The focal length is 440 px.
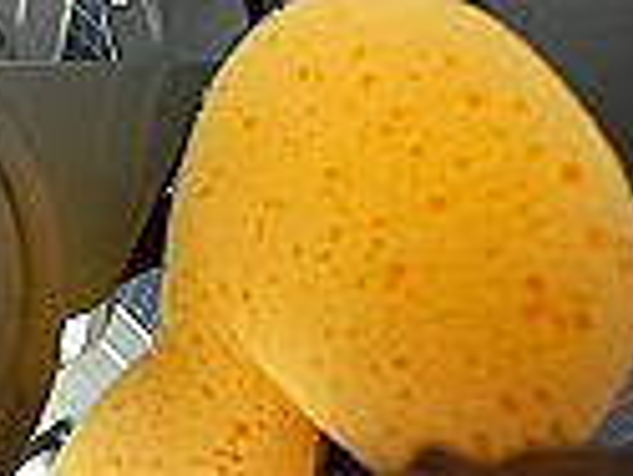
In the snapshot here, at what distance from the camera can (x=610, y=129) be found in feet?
1.12

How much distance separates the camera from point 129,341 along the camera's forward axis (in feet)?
3.31

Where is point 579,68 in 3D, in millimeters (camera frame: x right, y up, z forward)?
(197, 128, 343)

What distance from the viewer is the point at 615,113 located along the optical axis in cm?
34.3

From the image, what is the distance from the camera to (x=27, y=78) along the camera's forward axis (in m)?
0.12

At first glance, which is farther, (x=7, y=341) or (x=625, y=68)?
(x=625, y=68)

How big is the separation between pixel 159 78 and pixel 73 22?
98.6cm

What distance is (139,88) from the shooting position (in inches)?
5.98

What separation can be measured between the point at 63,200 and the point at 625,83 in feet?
1.24

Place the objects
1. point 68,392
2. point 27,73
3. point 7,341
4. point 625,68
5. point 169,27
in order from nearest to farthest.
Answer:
point 7,341
point 27,73
point 625,68
point 169,27
point 68,392

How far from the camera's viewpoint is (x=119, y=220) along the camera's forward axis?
0.468 feet

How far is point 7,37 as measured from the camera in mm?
844

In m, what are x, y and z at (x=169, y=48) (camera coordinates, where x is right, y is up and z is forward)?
(-0.182, 0.235, 0.539)

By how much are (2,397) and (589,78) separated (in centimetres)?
40.1

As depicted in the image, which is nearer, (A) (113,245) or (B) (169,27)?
(A) (113,245)

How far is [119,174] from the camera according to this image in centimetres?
14.3

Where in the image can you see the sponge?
[412, 230]
